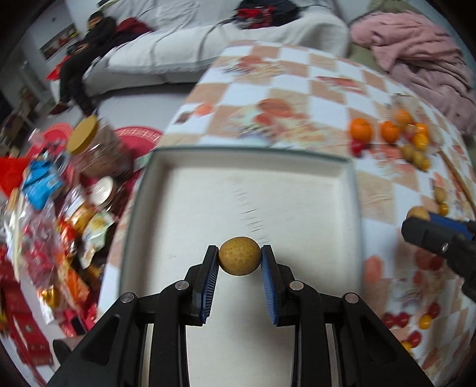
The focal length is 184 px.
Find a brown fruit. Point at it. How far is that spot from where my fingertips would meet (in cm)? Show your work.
Where the fingertips would meet: at (239, 251), depth ≈ 13.1 cm
Brown fruit: at (239, 259), depth ≈ 10.4 cm
Forward = object depth - fingertip depth = 10.4 - 13.1 = -2.7 cm
Right of the fingertips ≈ 0.0 cm
Down from the fingertips ≈ -0.2 cm
Total distance = √(forward² + right² + down²) = √((-2.7)² + 0.0² + (-0.2)²) = 2.7 cm
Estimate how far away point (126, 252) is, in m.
0.144
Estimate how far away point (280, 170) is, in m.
0.190
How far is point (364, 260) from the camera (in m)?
0.156
